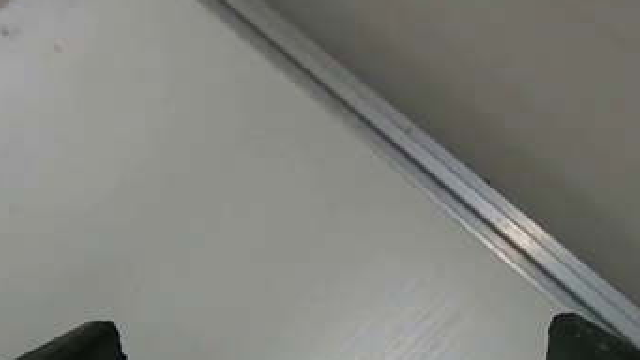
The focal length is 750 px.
(1) Looking at the image, how far left or right of the fingertips is the metal rail at (411, 149)?
Solution: Right by 4.0 centimeters
(2) How far forward of the tool tip is the metal rail at (411, 149), along the tool axis?
Solution: Approx. 26.5 centimeters
